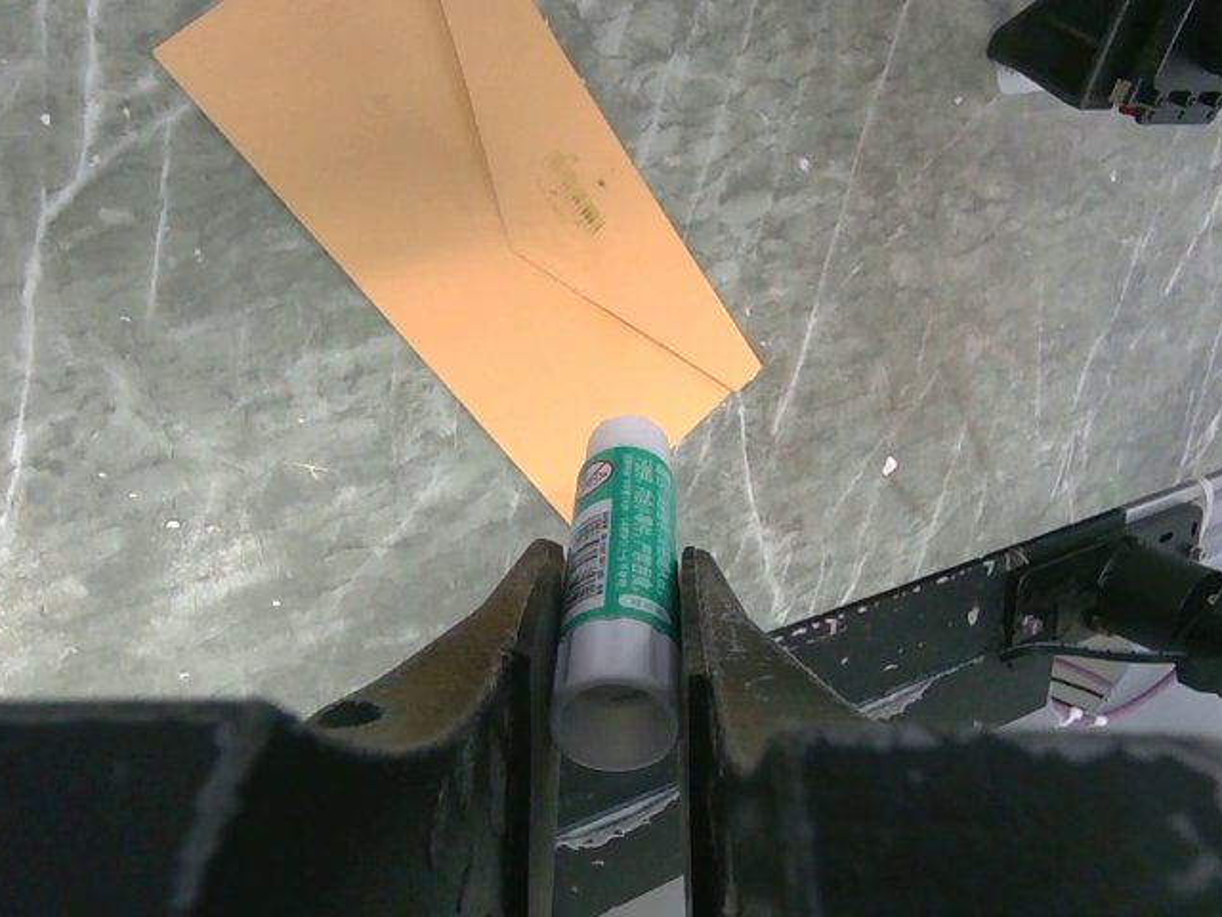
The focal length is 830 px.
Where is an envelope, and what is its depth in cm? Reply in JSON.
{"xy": [405, 109], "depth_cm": 27.6}
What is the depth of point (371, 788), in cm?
4.8
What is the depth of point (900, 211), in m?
0.396
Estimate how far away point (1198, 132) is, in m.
0.498
